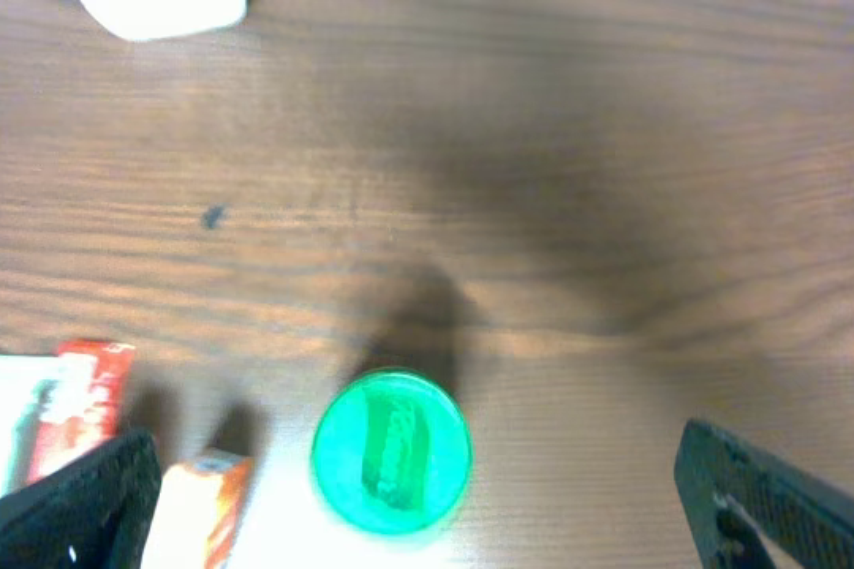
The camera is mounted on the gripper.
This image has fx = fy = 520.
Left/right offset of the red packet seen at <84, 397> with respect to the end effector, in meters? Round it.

0.18 m to the left

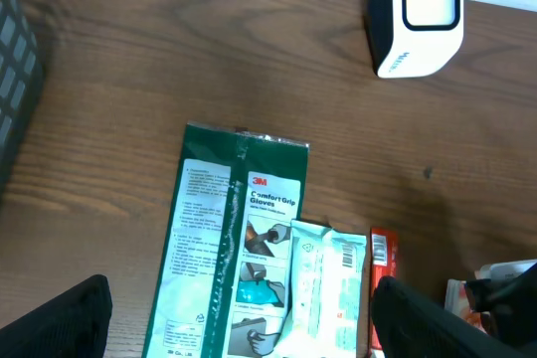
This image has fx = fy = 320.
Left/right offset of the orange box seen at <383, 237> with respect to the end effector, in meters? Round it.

0.16 m to the right

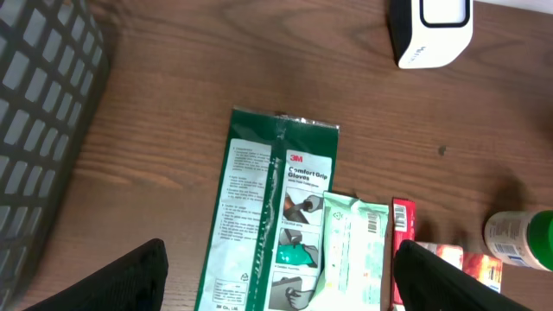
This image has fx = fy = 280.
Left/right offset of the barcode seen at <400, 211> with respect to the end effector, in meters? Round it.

0.15 m to the right

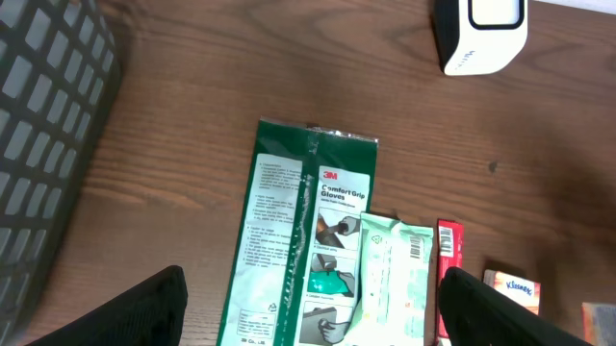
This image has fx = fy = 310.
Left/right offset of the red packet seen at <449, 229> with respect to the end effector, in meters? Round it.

0.16 m to the right

